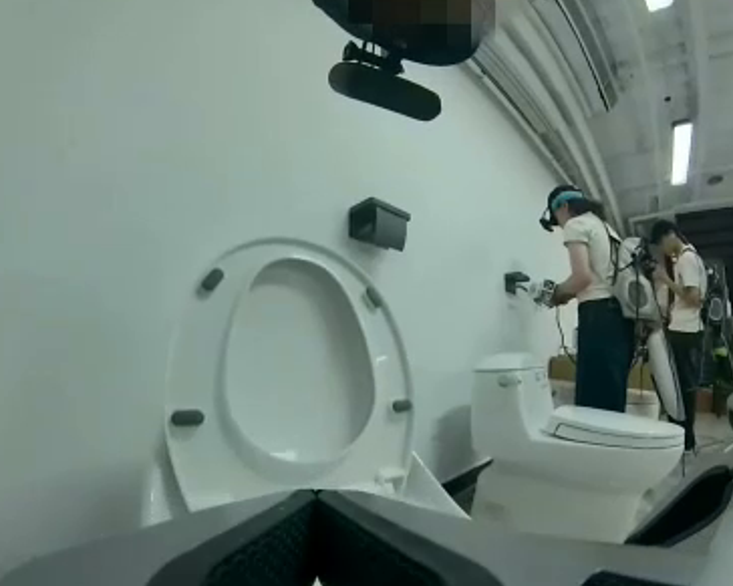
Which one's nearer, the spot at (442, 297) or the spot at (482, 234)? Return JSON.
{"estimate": "spot at (442, 297)"}
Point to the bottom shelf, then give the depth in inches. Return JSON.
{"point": null, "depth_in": null}
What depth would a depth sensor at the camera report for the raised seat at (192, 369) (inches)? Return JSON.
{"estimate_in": 11.5}
